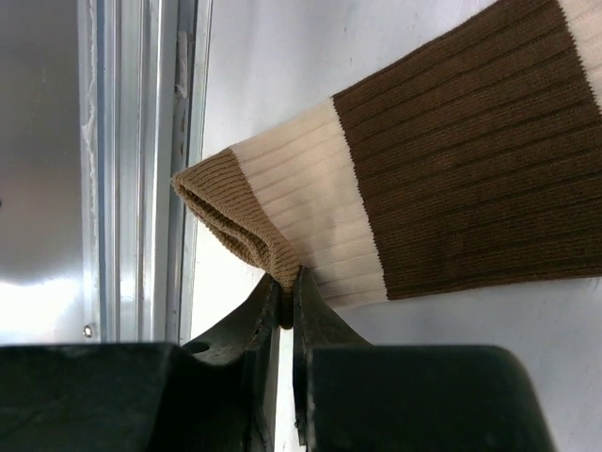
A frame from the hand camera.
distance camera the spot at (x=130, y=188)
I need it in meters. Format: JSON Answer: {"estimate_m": 0.236}
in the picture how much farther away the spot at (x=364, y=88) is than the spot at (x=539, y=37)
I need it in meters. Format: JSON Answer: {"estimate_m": 0.031}
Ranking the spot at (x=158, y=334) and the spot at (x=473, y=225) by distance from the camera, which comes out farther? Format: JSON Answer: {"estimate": "spot at (x=158, y=334)"}
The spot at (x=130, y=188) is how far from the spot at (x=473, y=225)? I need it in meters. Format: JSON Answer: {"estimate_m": 0.205}
